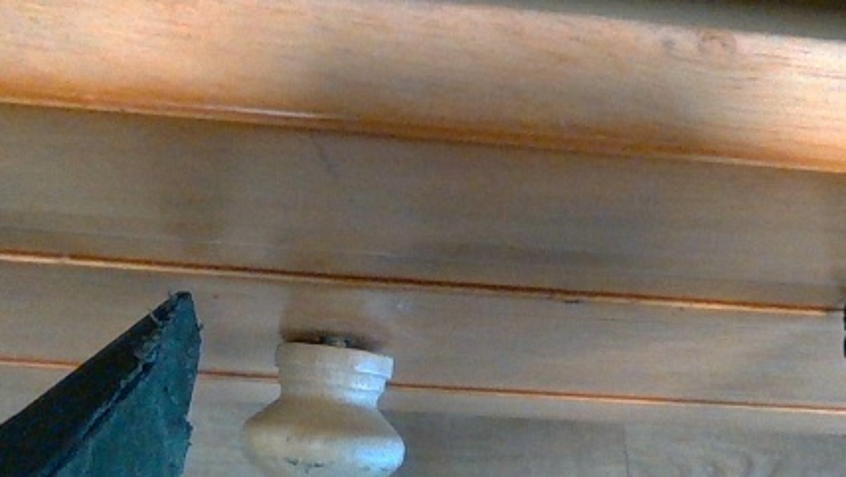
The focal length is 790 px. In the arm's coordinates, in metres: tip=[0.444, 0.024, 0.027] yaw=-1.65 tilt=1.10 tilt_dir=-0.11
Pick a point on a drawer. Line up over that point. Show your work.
Drawer: pixel (445, 76)
Going straight down, the gripper lands at: (508, 313)
Offset right in the image ≈ -0.011 m
Offset up in the image ≈ 0.004 m
Image right, in the arm's axes = (cos(yaw), sin(yaw)) = (cos(-1.65), sin(-1.65)) = (-0.079, -0.997)
Image up, in the arm's axes = (-sin(yaw), cos(yaw)) = (0.997, -0.079)
Move = offset right × image right + offset up × image up = -0.011 × (-0.079, -0.997) + 0.004 × (0.997, -0.079) = (0.005, 0.011) m
Goal = tip + move = (0.444, 0.024) + (0.005, 0.011) = (0.449, 0.035) m
Distance to move = √(0.005² + 0.011²) = 0.012 m
Lined up already (within 0.02 m)? 0.012 < 0.02, so yes
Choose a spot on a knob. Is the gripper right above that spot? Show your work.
Knob: pixel (325, 416)
Going straight down, the gripper lands at: (508, 313)
Offset right in the image ≈ -0.023 m
Offset up in the image ≈ -0.010 m
Image right, in the arm's axes = (cos(yaw), sin(yaw)) = (cos(-1.65), sin(-1.65)) = (-0.079, -0.997)
Image up, in the arm's axes = (-sin(yaw), cos(yaw)) = (0.997, -0.079)
Move = offset right × image right + offset up × image up = -0.023 × (-0.079, -0.997) + (-0.010) × (0.997, -0.079) = (-0.008, 0.024) m
Goal = tip + move = (0.444, 0.024) + (-0.008, 0.024) = (0.436, 0.048) m
Distance to move = √((-0.008)² + 0.024²) = 0.025 m
Lined up (within 0.02 m)? 0.025 ≥ 0.02, so no
